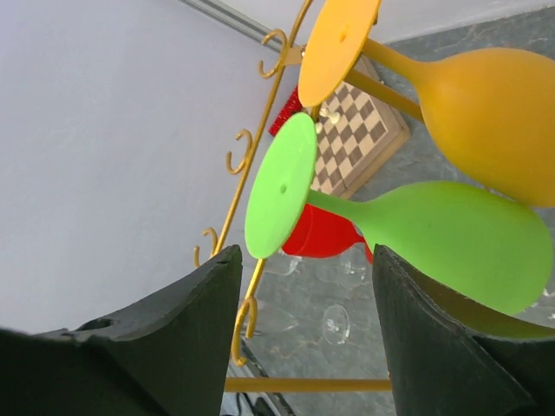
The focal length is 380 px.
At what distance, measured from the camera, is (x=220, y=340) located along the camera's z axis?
0.114m

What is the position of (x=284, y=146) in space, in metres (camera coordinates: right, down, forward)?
(0.004, -0.032, 0.192)

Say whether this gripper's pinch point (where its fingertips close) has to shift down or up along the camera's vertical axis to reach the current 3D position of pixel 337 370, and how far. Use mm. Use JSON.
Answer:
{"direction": "down", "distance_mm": 248}

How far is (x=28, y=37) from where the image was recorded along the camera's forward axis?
0.675 m

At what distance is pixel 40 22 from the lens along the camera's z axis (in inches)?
26.68

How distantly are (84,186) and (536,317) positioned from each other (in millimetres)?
766

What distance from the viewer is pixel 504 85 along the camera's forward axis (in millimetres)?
174

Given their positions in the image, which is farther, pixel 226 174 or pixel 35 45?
pixel 226 174

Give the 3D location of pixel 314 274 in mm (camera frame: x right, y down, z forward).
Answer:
(73, 128, 722)

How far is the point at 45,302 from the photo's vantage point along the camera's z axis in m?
0.764

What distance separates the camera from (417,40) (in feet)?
2.041

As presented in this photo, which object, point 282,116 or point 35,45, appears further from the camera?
point 282,116

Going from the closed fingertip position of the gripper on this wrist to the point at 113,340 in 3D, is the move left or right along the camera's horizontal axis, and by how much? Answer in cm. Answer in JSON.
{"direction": "left", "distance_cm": 3.6}

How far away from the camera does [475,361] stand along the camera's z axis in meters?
0.055

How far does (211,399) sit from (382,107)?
596 mm

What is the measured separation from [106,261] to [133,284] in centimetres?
7.6

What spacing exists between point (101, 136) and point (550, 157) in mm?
753

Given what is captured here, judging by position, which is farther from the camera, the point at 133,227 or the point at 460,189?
the point at 133,227

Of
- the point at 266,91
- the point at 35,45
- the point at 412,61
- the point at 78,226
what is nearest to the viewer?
the point at 412,61

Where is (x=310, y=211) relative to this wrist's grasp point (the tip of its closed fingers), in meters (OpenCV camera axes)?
(0.032, -0.014, 0.342)

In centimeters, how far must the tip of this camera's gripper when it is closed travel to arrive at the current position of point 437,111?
10.4

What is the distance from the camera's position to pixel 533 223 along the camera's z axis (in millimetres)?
205

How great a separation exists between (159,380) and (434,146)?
54.7 centimetres

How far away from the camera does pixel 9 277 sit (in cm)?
73.0

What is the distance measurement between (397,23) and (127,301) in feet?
2.519

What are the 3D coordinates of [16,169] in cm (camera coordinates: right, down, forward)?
(-46.1, -6.9, 70.3)

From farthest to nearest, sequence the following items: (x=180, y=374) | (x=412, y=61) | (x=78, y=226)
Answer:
(x=78, y=226)
(x=412, y=61)
(x=180, y=374)
